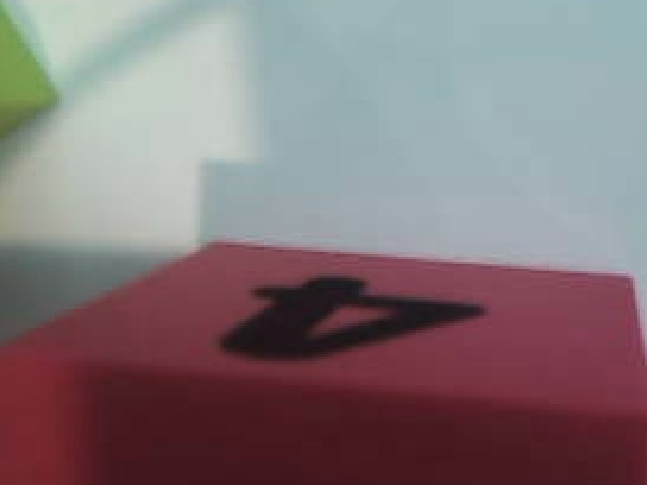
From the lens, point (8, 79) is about 12.4 centimeters away.
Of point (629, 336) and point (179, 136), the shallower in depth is point (629, 336).
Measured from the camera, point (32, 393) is 8.3 centimeters away.
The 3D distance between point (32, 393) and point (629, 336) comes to 4.9 centimeters.
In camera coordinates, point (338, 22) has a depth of 12.3 centimeters.
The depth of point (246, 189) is 12.9 centimeters.
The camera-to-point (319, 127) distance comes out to 12.5 centimeters.
